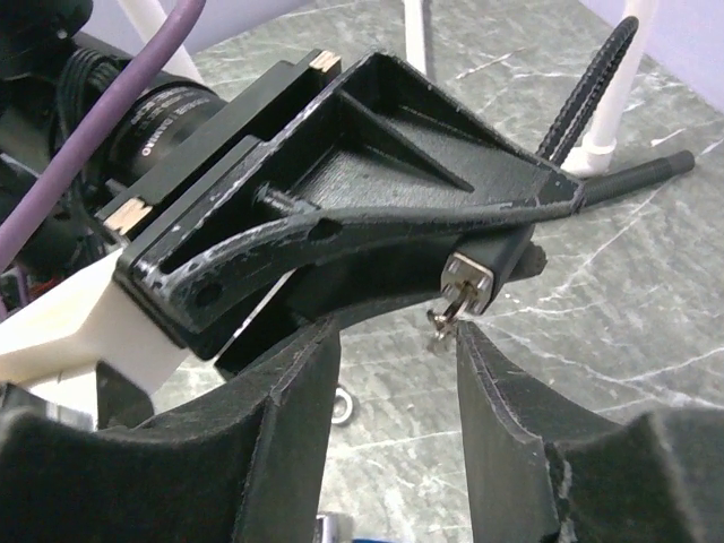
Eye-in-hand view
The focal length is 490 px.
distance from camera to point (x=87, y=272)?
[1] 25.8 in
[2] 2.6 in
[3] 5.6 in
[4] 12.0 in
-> 3
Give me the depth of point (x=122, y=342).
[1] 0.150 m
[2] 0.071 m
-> 1
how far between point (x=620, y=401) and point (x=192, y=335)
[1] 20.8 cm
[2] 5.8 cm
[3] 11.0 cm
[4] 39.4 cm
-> 4
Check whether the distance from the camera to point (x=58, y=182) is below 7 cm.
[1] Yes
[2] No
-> 2
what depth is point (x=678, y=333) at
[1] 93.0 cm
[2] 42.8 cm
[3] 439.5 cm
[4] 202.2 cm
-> 2
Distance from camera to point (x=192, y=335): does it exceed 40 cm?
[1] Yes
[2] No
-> 2
